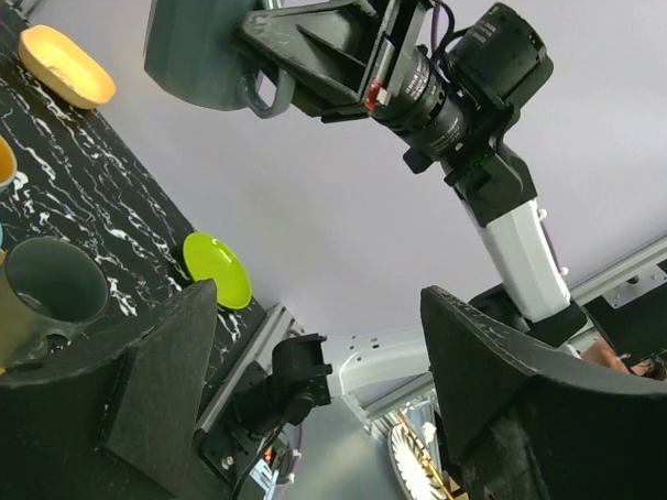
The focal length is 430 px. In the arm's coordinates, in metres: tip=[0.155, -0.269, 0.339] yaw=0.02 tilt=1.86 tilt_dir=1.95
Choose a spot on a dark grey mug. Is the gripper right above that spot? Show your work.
Dark grey mug: pixel (50, 290)
Where the gripper would land: below the picture
Error right in the picture ≈ -0.068 m
Error up in the picture ≈ 0.225 m
Picture right, in the arm's axes = (cos(yaw), sin(yaw)) = (cos(0.02), sin(0.02)) = (1.000, 0.020)
Picture up, in the arm's axes = (-sin(yaw), cos(yaw)) = (-0.020, 1.000)
Move = error right × picture right + error up × picture up = -0.068 × (1.000, 0.020) + 0.225 × (-0.020, 1.000) = (-0.073, 0.224) m
Target = tip + move = (0.155, -0.269) + (-0.073, 0.224) = (0.082, -0.045) m
Length of the move = √((-0.073)² + 0.224²) = 0.236 m
Lined up (within 0.02 m)? 0.236 ≥ 0.02, so no
